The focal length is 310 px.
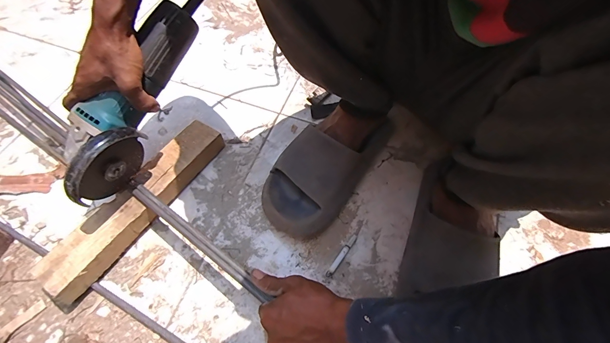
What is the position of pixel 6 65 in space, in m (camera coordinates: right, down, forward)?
(-0.604, -0.215, 0.629)

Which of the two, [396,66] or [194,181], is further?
[194,181]

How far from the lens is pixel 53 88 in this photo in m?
0.60

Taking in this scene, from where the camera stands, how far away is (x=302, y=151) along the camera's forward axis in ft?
1.57

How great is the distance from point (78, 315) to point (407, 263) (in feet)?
1.44

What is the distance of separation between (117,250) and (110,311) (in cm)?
7.8

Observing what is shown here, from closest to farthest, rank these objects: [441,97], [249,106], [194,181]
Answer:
[441,97], [194,181], [249,106]

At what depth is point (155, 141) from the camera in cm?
54.0

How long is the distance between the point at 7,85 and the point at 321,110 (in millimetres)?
565

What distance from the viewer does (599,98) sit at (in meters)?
0.14

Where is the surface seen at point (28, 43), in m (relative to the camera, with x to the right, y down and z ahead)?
(-0.588, -0.271, 0.661)

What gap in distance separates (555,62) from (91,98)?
452 millimetres

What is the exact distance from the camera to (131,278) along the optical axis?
42.5 centimetres

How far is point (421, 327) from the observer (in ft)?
0.81

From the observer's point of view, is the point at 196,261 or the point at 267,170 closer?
the point at 196,261

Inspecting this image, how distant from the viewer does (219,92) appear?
60.6cm

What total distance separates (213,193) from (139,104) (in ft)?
0.57

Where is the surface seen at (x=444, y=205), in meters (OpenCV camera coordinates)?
(0.197, 0.048, 0.441)

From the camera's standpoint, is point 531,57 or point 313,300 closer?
point 531,57

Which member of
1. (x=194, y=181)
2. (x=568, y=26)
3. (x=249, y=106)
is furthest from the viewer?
(x=249, y=106)

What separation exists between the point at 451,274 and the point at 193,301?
33.5cm

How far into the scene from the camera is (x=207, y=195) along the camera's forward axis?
19.47 inches

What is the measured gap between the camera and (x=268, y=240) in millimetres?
461
